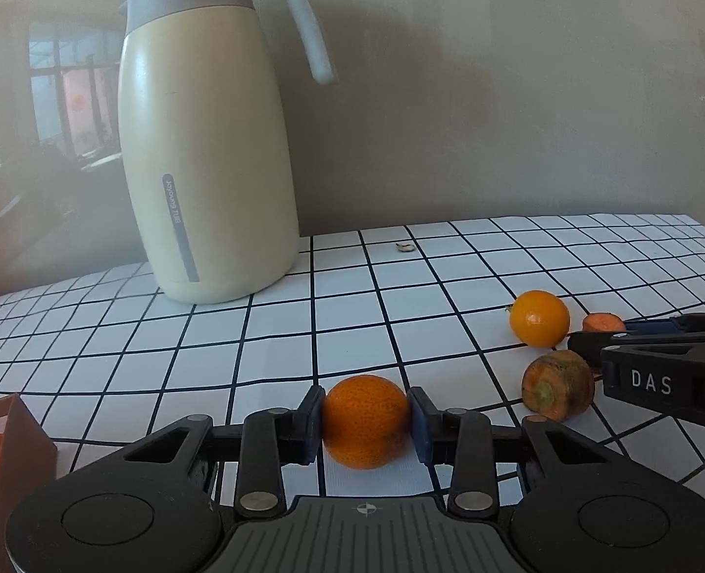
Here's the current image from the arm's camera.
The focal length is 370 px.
1. How far is the spot at pixel column 160, row 142 to the spot at pixel column 608, row 53 in centimetres?
about 49.5 centimetres
2. What's the depth of the spot at pixel column 303, row 383 in this frame in centimetres?
about 19.7 centimetres
3. Roughly how far is the spot at pixel column 585, row 343 from the spot at pixel column 115, row 430 in the actual scene in centimetres?
about 26.8 centimetres
4. Need depth of the spot at pixel column 585, row 343 from the camera. Give it in centimetres.
about 16.5 centimetres
5. Between the spot at pixel column 303, row 383 and the spot at pixel column 278, row 131, how far is it in centimetres?
about 18.2 centimetres
6. Distance of the spot at pixel column 278, row 131 from the lens in centimetres?
about 25.4 centimetres
7. Depth order question: does the spot at pixel column 115, row 430 come after the spot at pixel column 568, row 372 going away from the camera?
yep
